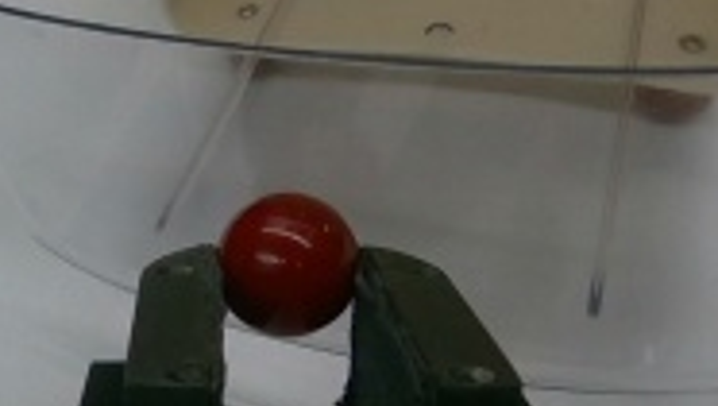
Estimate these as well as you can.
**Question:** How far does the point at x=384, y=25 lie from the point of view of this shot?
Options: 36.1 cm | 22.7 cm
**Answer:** 22.7 cm

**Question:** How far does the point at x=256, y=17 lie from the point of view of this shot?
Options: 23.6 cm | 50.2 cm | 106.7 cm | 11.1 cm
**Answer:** 23.6 cm

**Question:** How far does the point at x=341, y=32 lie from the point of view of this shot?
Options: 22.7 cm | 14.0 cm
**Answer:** 22.7 cm

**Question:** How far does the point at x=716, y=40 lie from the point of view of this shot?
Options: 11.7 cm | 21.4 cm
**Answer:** 21.4 cm

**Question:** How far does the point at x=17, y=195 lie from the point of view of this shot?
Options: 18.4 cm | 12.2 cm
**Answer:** 18.4 cm

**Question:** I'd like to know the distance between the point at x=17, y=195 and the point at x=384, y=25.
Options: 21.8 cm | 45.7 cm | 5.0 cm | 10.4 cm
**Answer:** 10.4 cm

